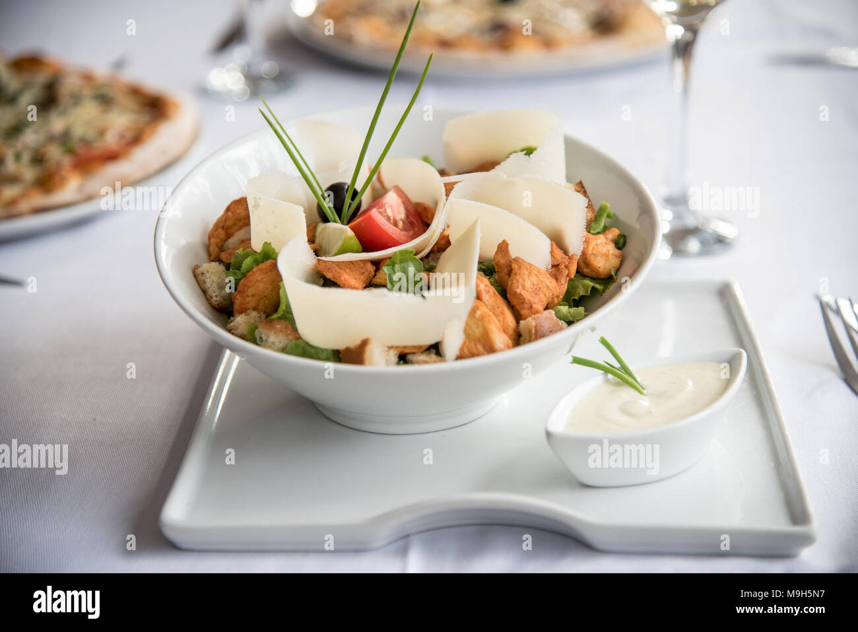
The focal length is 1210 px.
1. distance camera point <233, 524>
I'd say 0.481m.
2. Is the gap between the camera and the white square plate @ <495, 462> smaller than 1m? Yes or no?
yes
